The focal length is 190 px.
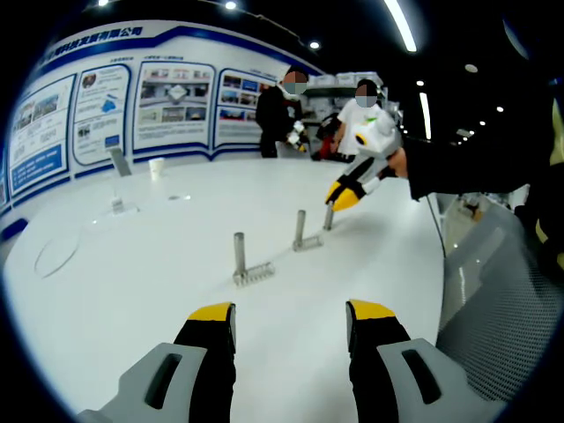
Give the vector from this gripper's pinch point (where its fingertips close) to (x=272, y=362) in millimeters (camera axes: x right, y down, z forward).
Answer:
(-15, 65, 6)

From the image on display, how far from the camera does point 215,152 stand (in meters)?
2.19

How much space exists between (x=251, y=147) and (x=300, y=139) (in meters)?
1.31

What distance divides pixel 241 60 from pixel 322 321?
9.083ft

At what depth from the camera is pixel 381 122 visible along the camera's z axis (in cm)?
25.3

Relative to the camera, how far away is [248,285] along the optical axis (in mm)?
206

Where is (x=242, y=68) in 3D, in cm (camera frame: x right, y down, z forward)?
(-57.6, -195.3, 185.8)

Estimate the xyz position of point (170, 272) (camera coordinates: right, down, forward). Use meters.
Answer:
(-0.150, 0.074, 0.201)

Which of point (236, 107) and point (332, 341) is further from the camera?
point (236, 107)

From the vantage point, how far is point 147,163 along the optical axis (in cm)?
157.7

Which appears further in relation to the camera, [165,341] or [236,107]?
[236,107]

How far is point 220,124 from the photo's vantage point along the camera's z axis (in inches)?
81.04

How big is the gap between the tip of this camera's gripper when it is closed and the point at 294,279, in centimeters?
11.2

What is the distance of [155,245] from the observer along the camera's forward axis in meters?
0.25

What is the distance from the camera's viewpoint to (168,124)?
1.58 m

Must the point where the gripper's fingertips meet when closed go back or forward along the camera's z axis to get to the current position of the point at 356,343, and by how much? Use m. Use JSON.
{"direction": "back", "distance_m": 0.051}

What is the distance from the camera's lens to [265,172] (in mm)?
821

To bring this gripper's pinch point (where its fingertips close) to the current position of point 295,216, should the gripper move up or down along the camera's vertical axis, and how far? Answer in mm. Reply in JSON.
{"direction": "up", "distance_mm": 57}

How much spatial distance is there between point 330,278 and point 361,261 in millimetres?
74

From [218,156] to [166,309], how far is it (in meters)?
2.38

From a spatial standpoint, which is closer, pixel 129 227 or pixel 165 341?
pixel 165 341

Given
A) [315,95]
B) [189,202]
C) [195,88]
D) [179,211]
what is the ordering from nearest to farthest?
[179,211]
[189,202]
[195,88]
[315,95]

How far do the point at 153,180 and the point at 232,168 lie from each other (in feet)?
1.26

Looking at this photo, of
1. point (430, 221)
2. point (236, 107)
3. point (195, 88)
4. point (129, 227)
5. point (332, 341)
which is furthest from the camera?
point (236, 107)

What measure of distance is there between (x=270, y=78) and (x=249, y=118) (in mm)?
739

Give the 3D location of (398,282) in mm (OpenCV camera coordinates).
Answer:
(162, 96, 222)

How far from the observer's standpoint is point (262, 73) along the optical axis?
2086mm
